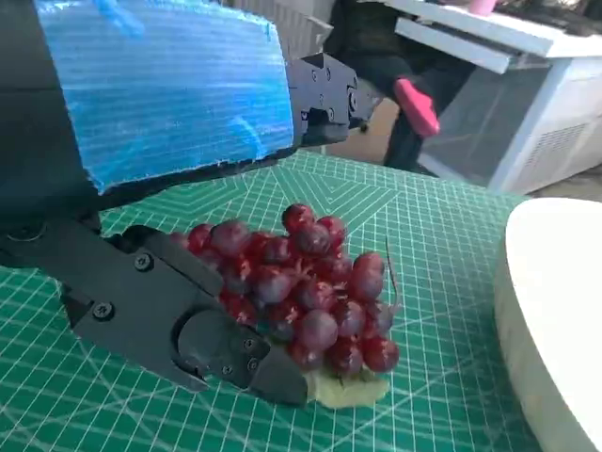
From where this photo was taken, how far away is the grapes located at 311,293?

171 mm

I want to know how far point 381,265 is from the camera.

194 mm

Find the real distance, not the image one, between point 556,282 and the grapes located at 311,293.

200 mm

